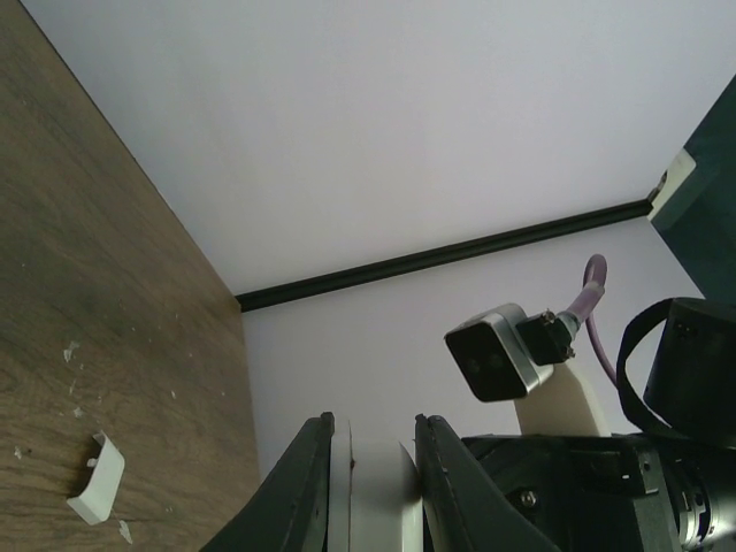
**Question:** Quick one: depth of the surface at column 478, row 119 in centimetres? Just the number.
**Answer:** 69.1

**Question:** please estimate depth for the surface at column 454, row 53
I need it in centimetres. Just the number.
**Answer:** 58.1

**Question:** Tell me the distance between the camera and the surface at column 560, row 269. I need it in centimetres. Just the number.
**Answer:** 97.4

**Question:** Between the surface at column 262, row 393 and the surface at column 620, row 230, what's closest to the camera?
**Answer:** surface at column 262, row 393

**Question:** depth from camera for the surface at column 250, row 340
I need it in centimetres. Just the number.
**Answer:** 92.3

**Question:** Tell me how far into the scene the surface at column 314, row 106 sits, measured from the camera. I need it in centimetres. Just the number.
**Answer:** 59.5

